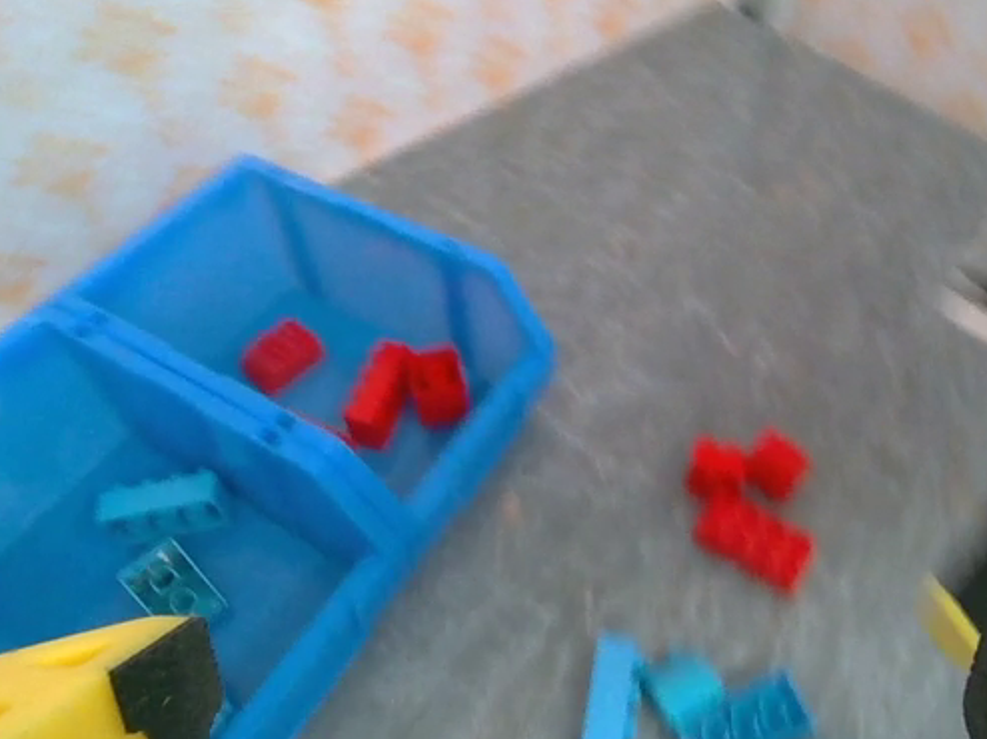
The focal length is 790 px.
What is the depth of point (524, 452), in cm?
50.4
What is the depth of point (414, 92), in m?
0.68
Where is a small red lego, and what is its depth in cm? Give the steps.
Pixel: (284, 352)
Edge pixels: (263, 334), (297, 376)
Size in the image = √((297 - 263)² + (376 - 334)²) = 54 px
Real size ≈ 3.7 cm
Distance = focal length · real size / size in the image = 790 · 3.7 / 54 = 54.1 cm
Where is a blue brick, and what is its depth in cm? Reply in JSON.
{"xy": [608, 736], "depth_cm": 37.0}
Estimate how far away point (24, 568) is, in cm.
44.7
